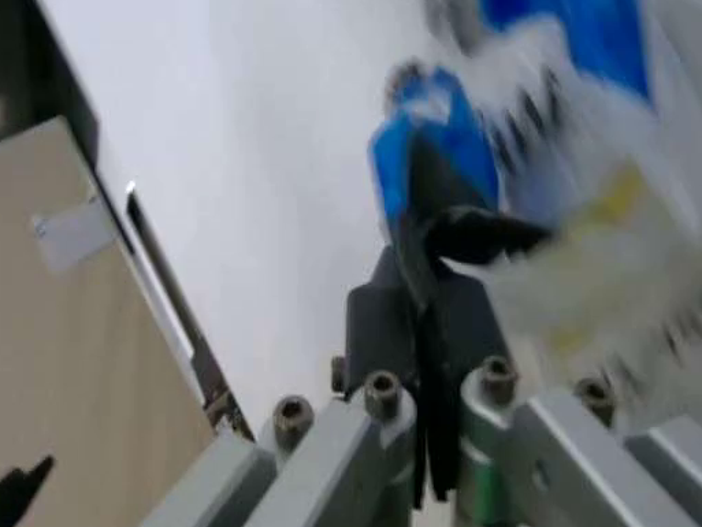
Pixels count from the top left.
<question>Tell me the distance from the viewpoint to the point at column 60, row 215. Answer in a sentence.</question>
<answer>The depth of the point at column 60, row 215 is 213.6 centimeters.</answer>
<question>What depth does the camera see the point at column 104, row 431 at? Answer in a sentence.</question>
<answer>From where the picture was taken, the point at column 104, row 431 is about 194.9 centimeters away.</answer>
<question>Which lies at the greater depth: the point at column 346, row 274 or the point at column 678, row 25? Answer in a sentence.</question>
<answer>Out of the point at column 346, row 274 and the point at column 678, row 25, the one further from the camera is the point at column 346, row 274.</answer>
